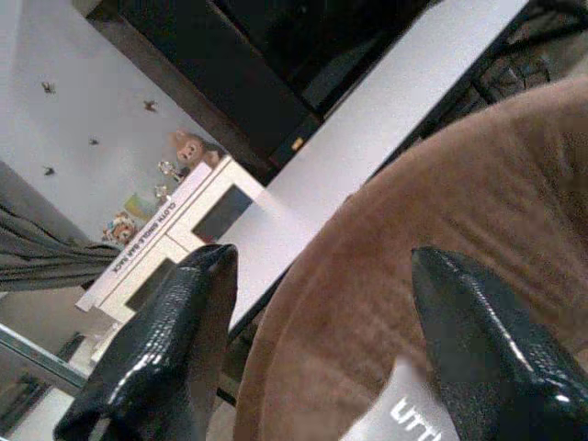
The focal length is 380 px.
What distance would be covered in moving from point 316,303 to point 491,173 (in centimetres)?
32.5

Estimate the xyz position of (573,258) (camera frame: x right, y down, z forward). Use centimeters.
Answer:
(40.4, 5.6, 54.4)

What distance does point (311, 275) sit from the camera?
0.587 meters

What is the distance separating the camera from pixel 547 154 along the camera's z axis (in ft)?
1.684

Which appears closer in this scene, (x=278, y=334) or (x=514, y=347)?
(x=514, y=347)

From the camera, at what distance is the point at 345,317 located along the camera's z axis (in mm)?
577

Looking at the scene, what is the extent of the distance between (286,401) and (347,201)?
1.040ft

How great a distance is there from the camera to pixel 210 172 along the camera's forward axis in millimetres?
1339

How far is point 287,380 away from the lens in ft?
1.803

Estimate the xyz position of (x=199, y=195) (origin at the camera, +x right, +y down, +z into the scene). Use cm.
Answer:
(-34.4, -8.8, 132.2)

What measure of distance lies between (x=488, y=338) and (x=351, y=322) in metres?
0.531

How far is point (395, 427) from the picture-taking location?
0.517m

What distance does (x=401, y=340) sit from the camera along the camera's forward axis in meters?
0.580

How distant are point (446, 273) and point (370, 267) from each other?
19.95 inches

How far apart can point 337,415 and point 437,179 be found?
0.375m

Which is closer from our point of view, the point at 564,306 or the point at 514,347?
the point at 514,347

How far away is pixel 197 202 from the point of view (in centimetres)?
132.2

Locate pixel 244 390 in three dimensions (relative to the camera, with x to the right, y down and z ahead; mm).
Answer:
(-79, 256, 562)

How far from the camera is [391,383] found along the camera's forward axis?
0.566 metres

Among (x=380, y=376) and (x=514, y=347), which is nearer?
(x=514, y=347)

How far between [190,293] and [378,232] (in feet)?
1.729
